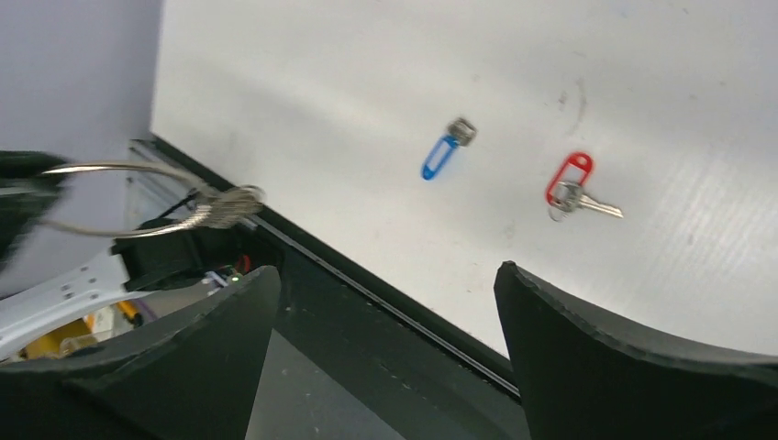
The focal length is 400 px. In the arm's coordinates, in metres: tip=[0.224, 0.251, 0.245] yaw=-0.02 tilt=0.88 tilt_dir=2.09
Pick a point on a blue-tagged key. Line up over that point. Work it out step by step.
Blue-tagged key: pixel (461, 130)
Going straight down, the gripper lands at: (531, 208)
Error right in the image ≈ -0.066 m
Error up in the image ≈ 0.070 m
Image right, in the arm's axes = (cos(yaw), sin(yaw)) = (cos(-0.02), sin(-0.02)) = (1.000, -0.020)
Image up, in the arm's axes = (-sin(yaw), cos(yaw)) = (0.020, 1.000)
Move = error right · image right + error up · image up = -0.066 · (1.000, -0.020) + 0.070 · (0.020, 1.000) = (-0.065, 0.071) m
New position = tip + move = (0.224, 0.251) + (-0.065, 0.071) = (0.159, 0.322) m
Distance to move = √((-0.065)² + 0.071²) = 0.096 m
Already lined up (within 0.02 m)? 0.096 ≥ 0.02, so no
